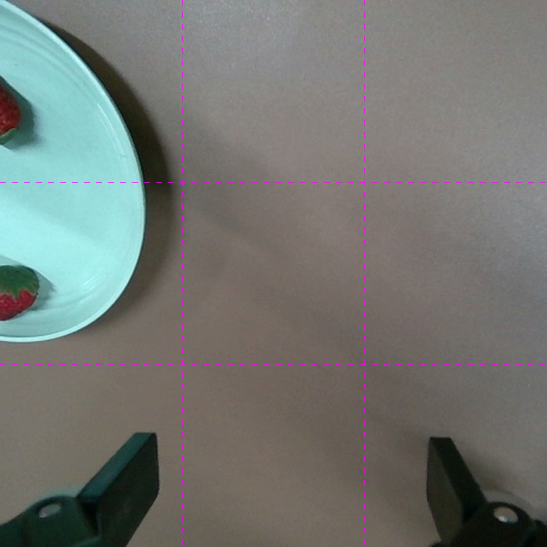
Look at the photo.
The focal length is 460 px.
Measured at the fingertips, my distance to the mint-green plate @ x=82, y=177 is 8 inches.
